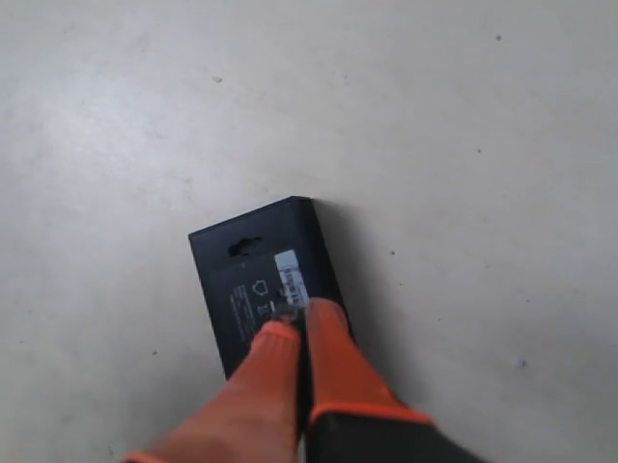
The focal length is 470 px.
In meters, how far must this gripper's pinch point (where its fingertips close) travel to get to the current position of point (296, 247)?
0.073

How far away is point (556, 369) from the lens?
17.9cm

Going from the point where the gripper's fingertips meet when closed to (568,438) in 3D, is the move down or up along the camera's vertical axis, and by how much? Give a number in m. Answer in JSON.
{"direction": "down", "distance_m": 0.052}

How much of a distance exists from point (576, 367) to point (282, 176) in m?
0.139

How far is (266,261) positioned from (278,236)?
0.012m

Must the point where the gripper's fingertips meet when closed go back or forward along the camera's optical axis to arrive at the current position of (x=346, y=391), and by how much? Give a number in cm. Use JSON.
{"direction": "back", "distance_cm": 4.3}

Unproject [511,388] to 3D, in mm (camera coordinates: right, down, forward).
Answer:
(78, 68, 184)

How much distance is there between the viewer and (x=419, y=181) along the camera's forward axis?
0.649 feet

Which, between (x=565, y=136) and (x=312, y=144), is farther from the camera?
(x=312, y=144)

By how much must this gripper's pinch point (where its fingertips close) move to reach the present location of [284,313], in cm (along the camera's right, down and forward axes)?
(-0.5, -0.9, -1.3)

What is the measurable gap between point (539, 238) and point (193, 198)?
15.4 centimetres

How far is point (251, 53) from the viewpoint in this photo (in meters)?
0.226

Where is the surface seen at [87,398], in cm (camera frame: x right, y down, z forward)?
(-11.5, 9.8, 25.1)

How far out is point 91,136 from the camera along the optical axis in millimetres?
255

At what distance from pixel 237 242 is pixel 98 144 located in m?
0.110

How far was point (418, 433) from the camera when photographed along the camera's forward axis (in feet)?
0.217

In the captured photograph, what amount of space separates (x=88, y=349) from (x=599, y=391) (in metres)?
0.234

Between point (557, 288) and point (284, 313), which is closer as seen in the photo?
point (284, 313)

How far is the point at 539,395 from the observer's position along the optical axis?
0.593 feet

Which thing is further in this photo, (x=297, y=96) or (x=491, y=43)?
(x=297, y=96)

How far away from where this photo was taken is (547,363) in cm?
18.0

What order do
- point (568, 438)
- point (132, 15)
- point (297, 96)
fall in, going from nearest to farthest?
point (568, 438) → point (297, 96) → point (132, 15)

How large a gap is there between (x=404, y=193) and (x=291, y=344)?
0.120m

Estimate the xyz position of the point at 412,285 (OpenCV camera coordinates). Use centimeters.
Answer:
(4.3, 3.1, 19.7)

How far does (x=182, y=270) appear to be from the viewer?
234 millimetres

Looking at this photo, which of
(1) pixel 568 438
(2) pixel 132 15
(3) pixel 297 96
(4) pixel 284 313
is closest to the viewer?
(4) pixel 284 313

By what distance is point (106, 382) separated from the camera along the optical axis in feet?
0.812
